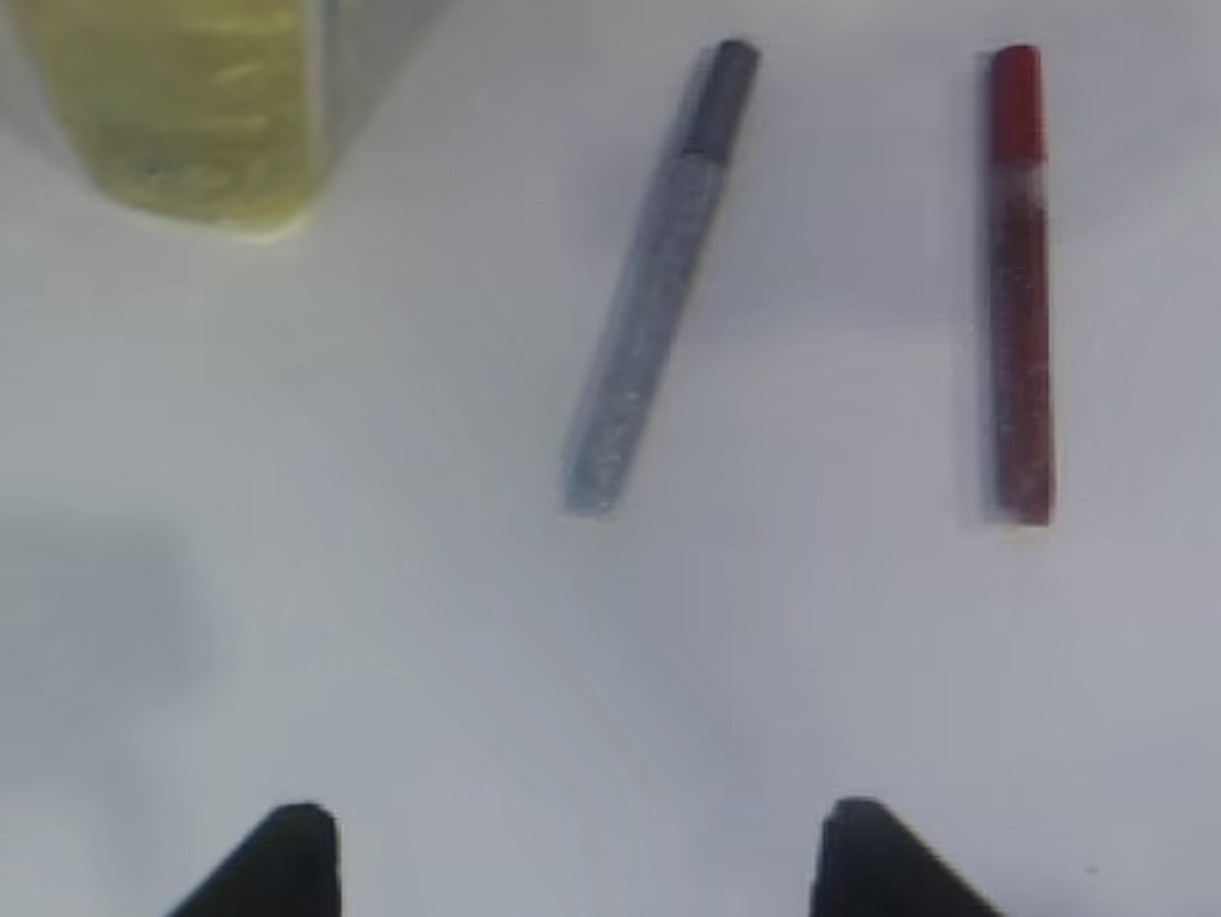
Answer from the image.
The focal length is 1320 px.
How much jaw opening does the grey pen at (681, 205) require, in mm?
17 millimetres
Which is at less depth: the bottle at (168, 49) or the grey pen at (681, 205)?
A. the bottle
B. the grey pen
A
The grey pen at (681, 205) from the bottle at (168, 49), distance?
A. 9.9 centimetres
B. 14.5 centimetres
B
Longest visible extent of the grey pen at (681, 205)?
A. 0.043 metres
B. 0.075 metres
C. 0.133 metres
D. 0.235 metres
C
